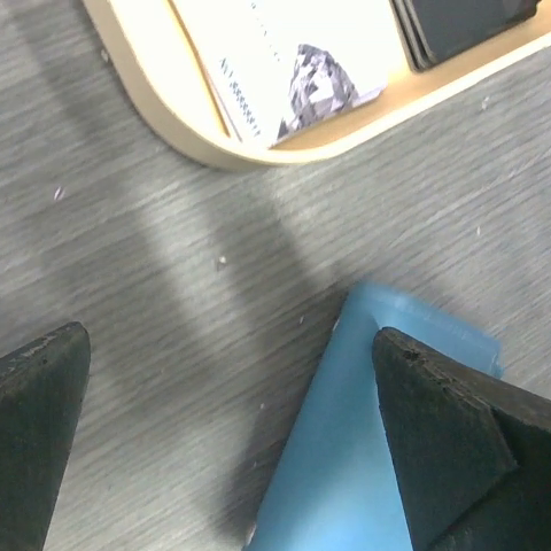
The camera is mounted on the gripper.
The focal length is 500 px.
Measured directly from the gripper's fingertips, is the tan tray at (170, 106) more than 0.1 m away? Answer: No
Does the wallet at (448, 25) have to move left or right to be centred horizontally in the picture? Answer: left
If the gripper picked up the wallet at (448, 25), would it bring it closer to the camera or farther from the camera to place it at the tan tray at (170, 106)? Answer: closer
